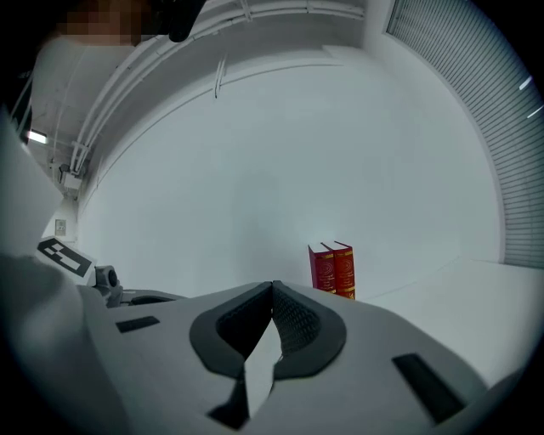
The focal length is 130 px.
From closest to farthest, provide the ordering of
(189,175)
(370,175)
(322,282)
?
(322,282) < (370,175) < (189,175)

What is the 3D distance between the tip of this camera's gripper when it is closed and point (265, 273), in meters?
0.406

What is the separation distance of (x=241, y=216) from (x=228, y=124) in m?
0.502

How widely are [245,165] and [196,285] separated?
60.9cm

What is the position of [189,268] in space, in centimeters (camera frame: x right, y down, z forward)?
(-40.8, 24.6, 54.2)

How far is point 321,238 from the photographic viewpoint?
452 millimetres

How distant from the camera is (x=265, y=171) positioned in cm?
51.0

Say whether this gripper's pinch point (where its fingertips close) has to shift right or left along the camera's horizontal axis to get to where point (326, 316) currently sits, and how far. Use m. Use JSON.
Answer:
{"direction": "right", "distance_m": 0.033}

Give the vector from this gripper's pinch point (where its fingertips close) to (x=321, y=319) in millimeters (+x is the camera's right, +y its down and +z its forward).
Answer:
(30, -5, -58)

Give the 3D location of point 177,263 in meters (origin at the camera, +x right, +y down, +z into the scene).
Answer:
(-0.495, 0.238, 0.558)

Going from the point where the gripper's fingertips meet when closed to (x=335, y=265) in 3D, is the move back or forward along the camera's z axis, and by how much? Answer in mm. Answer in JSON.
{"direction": "forward", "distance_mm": 176}

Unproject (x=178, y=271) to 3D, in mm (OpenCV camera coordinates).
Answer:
(-486, 278, 553)

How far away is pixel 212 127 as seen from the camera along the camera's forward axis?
0.587 meters

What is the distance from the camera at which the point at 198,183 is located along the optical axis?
0.566 m

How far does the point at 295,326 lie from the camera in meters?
0.065

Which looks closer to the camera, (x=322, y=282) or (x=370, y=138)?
(x=322, y=282)

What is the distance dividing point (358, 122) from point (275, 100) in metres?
0.427

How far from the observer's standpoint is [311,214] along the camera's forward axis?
466mm

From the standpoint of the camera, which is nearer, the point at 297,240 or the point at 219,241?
the point at 297,240

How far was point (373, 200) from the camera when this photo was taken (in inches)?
16.65

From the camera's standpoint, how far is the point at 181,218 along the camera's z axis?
0.569 metres

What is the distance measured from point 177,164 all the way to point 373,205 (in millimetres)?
994

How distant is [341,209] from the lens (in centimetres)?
44.7

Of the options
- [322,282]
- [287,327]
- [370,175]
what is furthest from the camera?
[370,175]

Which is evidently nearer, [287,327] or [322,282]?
[287,327]

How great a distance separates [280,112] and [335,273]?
70.4cm

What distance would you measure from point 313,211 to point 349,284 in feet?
0.904
